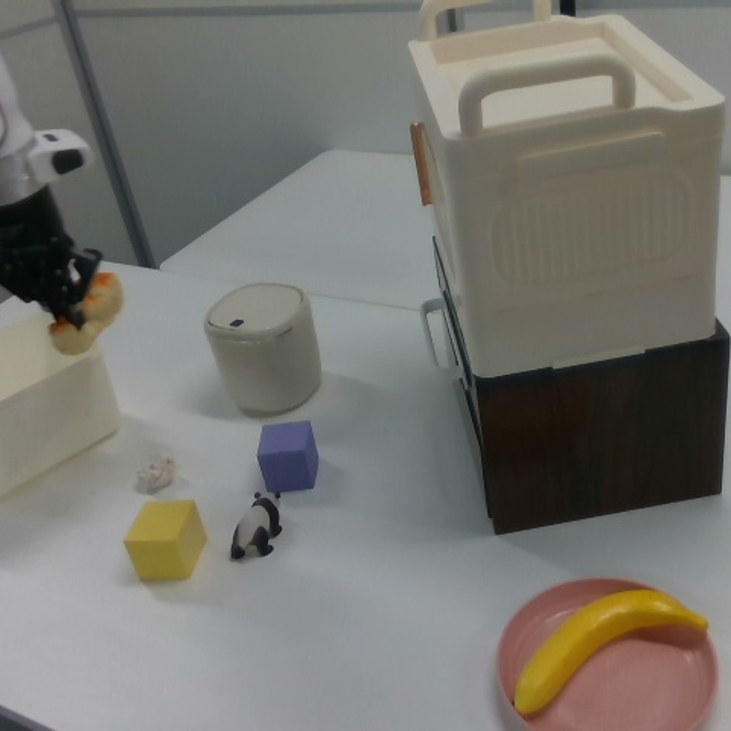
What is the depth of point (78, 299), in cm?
102.2
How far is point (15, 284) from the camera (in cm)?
102.1
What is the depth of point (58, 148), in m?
0.93
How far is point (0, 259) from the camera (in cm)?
101.0
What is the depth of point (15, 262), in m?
0.99
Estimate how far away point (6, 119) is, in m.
0.89
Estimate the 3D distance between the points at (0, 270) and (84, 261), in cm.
10.3
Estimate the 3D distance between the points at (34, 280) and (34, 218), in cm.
8.9
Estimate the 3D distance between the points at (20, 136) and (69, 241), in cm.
12.9
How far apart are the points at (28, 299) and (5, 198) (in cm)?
15.1
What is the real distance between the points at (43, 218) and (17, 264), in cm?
7.2
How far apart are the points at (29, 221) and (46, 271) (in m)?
0.07
